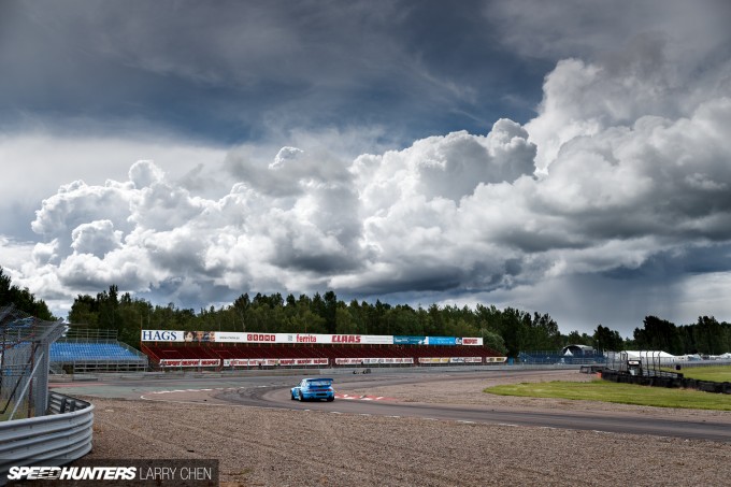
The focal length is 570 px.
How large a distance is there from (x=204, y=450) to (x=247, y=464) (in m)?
2.02

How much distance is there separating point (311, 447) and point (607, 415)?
14.0 m

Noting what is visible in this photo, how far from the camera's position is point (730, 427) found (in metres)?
18.5

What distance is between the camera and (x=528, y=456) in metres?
13.0

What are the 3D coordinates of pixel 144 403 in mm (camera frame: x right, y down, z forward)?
(-10739, 7786, 27828)

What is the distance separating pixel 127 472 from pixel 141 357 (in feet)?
194

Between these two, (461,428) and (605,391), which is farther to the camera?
(605,391)

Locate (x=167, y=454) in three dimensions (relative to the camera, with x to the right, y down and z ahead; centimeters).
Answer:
(-434, 462, 1254)

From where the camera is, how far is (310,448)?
45.4 ft

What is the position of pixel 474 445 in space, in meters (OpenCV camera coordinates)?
(2.76, 5.11, 14.48)

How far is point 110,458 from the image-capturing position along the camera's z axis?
1198 centimetres

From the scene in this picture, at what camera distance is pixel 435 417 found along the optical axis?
2173 centimetres

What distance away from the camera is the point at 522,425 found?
18984 millimetres

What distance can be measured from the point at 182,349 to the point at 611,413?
64.1m

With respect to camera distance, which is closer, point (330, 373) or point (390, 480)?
point (390, 480)

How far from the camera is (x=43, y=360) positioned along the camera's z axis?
1434 centimetres

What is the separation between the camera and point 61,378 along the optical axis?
170ft

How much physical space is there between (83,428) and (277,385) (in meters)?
35.9

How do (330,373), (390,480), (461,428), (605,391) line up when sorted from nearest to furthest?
(390,480), (461,428), (605,391), (330,373)

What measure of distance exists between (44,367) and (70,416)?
389 centimetres

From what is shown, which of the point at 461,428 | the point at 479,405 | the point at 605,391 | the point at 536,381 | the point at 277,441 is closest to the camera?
the point at 277,441

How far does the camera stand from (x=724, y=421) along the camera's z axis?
66.5 ft

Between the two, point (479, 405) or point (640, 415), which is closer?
point (640, 415)
